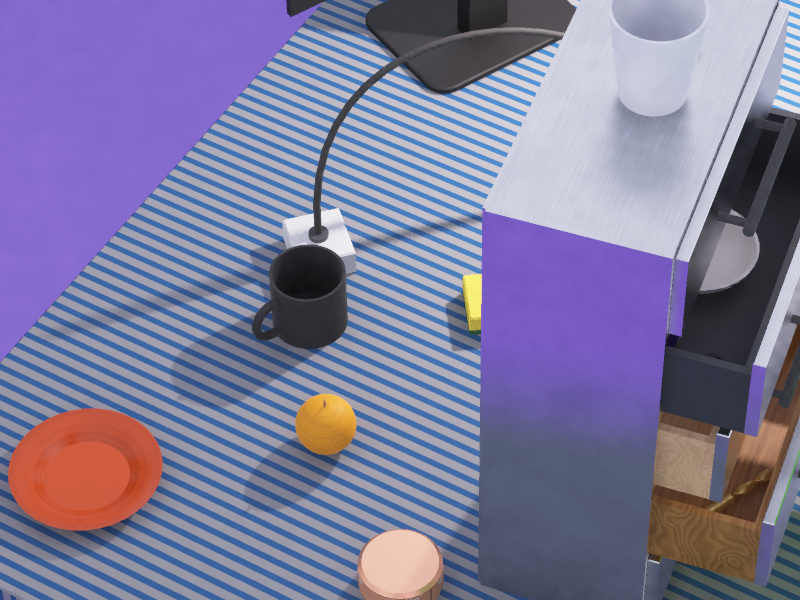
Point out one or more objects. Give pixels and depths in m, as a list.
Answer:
- mug (305,298): 2.987 m

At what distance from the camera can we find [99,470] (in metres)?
2.834

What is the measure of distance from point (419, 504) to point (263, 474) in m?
0.166

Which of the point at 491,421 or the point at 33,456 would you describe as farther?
the point at 33,456

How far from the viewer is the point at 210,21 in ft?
14.240

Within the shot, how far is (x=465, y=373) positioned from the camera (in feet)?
9.576

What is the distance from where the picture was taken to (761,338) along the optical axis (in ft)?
7.898

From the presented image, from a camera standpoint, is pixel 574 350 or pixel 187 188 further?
pixel 187 188

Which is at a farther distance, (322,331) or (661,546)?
(322,331)

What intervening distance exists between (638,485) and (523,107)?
0.768 metres

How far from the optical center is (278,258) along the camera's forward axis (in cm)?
292.8

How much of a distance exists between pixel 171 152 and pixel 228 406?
131.0 cm

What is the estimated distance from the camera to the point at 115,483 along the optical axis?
2823 mm

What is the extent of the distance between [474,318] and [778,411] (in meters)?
0.373

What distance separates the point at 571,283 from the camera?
92.81 inches

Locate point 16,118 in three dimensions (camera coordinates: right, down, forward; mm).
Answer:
(-588, -278, 4203)

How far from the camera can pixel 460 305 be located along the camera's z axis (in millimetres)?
2983

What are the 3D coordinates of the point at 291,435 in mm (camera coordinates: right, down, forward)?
(-113, 142, 2867)
